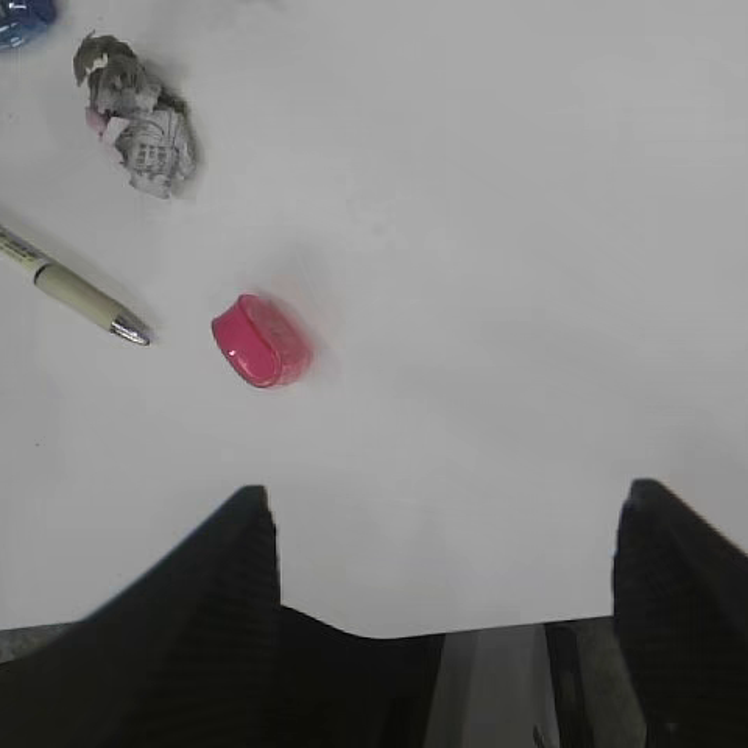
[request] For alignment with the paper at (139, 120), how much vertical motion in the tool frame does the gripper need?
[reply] 3 centimeters up.
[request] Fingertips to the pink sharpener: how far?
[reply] 19 centimeters.
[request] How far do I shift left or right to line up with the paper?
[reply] 12 centimeters to the left.
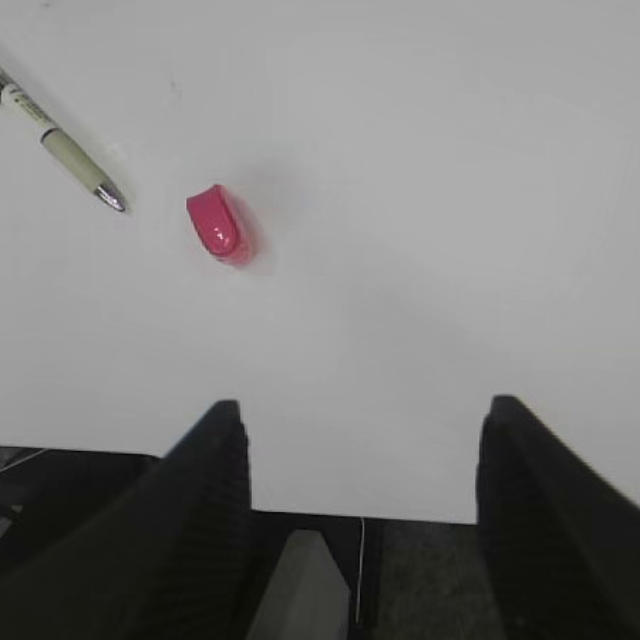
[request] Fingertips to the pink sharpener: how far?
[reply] 22 centimeters.
